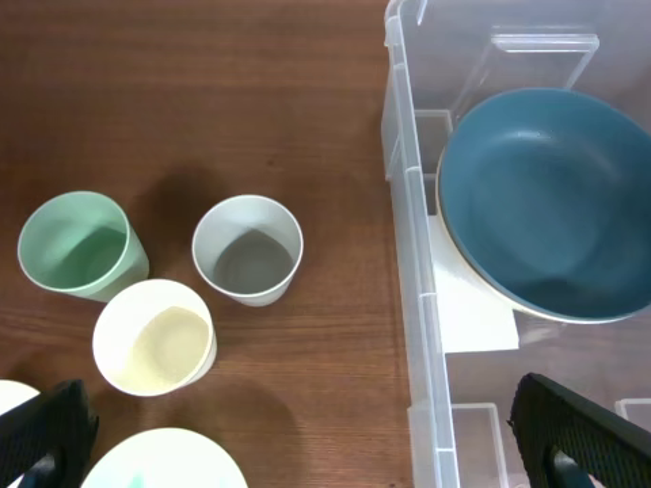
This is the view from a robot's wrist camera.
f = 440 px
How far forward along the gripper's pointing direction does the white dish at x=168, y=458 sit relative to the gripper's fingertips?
0.152 metres
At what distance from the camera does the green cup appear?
0.371 metres
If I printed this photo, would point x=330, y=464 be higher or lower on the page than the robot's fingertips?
lower
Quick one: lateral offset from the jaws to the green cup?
0.191 metres left
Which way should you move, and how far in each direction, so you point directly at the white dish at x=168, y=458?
0.104 metres left, 0.215 metres down
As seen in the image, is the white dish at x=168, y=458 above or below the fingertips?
below
